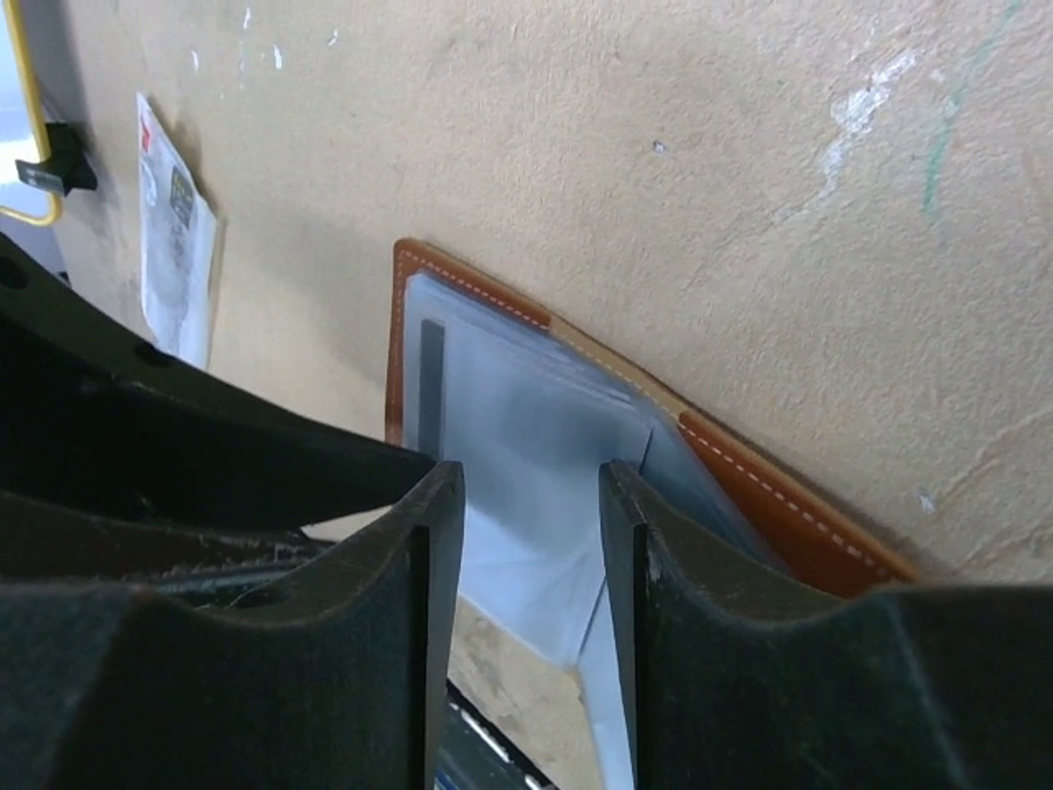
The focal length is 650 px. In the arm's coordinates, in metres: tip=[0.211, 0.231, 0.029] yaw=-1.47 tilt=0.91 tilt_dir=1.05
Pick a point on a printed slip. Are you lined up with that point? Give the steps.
Printed slip: pixel (173, 231)
Spot straight below the gripper: (580, 448)
Error right in the image: about -0.266 m
Error up in the image: about 0.025 m
Image right, in the arm's axes = (cos(yaw), sin(yaw)) = (cos(-1.47), sin(-1.47)) = (0.101, -0.995)
Image up, in the arm's axes = (-sin(yaw), cos(yaw)) = (0.995, 0.101)
Move = error right * image right + error up * image up = -0.266 * (0.101, -0.995) + 0.025 * (0.995, 0.101) = (-0.002, 0.267) m
New position = tip + move = (0.211, 0.231) + (-0.002, 0.267) = (0.209, 0.498) m
Length of the move = sqrt((-0.002)^2 + 0.267^2) = 0.267 m
Lined up (within 0.02 m)? 0.267 >= 0.02, so no
